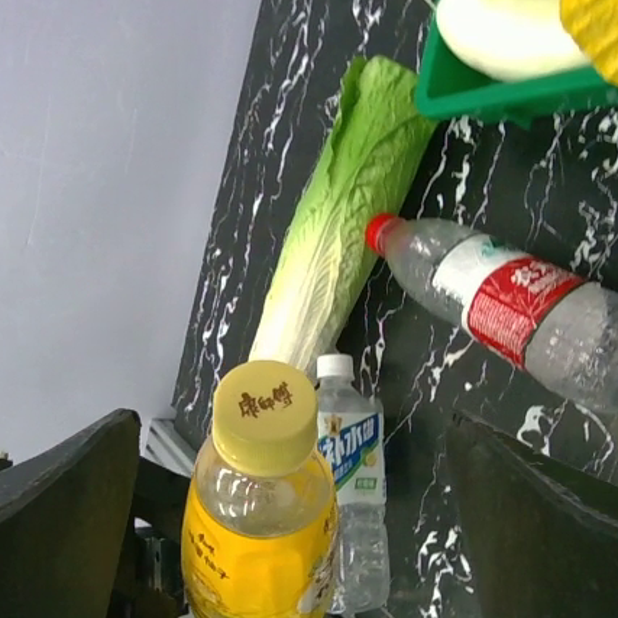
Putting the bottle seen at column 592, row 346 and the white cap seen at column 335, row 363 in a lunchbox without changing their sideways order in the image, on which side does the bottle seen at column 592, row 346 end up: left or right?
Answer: Right.
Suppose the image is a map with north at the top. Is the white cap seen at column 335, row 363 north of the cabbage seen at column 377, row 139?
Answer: No.
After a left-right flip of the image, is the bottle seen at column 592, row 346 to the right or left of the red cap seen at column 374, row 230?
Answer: Left.
